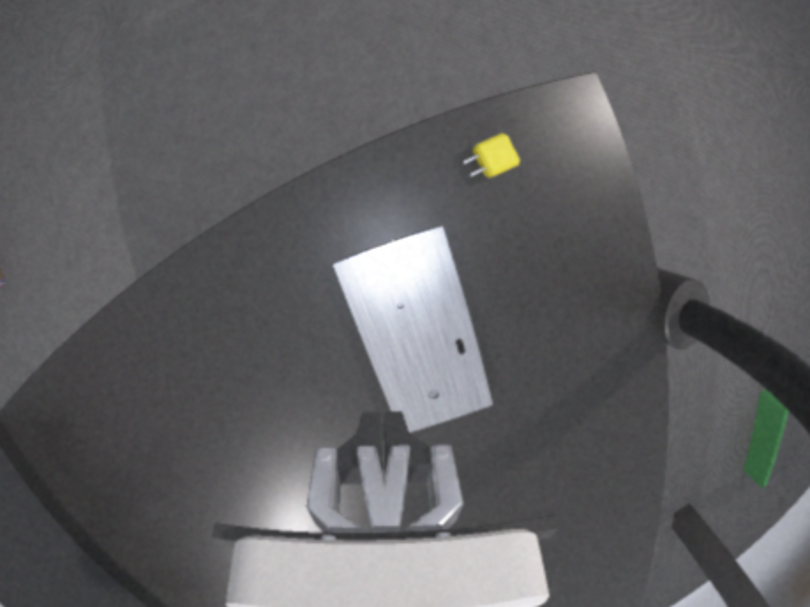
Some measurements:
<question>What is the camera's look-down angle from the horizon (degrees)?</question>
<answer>approximately 75°</answer>
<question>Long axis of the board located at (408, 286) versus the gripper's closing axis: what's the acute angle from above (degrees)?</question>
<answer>approximately 72°</answer>
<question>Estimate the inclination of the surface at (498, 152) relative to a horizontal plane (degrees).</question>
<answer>approximately 0°</answer>
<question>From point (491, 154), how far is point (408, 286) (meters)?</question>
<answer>approximately 0.141 m</answer>
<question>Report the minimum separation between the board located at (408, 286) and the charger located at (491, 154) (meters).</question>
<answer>approximately 0.053 m</answer>
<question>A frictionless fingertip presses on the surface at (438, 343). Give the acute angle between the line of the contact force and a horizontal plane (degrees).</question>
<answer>approximately 90°</answer>
